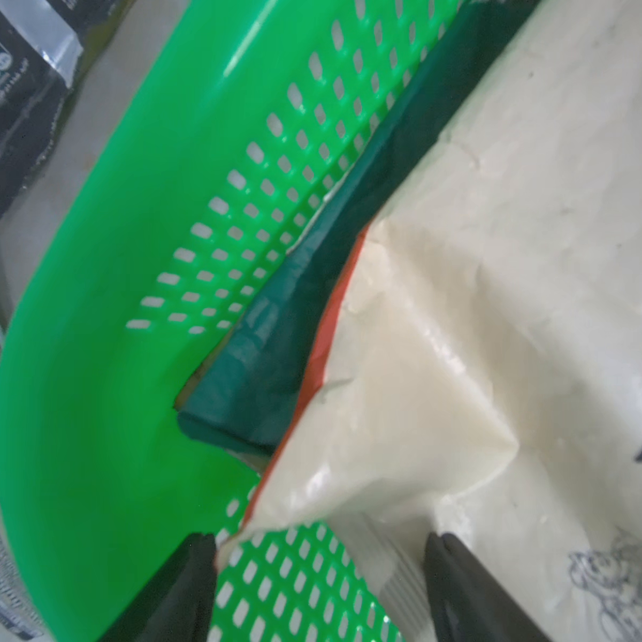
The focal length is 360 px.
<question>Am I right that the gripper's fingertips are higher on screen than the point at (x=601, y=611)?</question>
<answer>Yes</answer>
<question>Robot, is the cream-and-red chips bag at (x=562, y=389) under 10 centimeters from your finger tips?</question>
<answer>Yes</answer>
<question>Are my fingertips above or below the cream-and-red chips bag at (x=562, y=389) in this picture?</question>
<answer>Below</answer>
